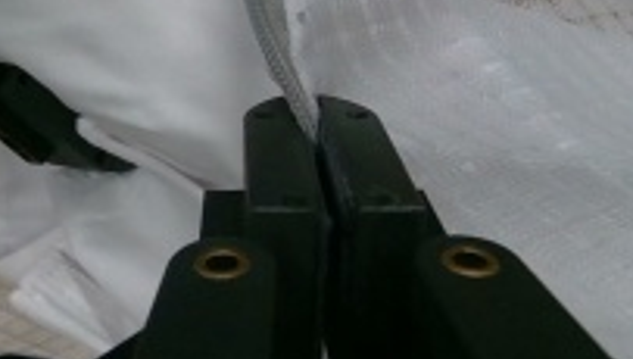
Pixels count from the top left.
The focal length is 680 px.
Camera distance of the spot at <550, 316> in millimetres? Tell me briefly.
65 mm or so.

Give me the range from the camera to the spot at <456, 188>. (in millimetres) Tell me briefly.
Depth: 226 mm.

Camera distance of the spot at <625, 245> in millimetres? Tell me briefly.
225 mm.

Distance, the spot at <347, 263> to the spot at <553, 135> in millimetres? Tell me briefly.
Looks like 177 mm.

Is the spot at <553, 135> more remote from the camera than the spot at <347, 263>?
Yes.

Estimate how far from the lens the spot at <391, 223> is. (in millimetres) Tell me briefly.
Around 77 mm.

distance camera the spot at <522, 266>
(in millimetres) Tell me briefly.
Around 72 mm.

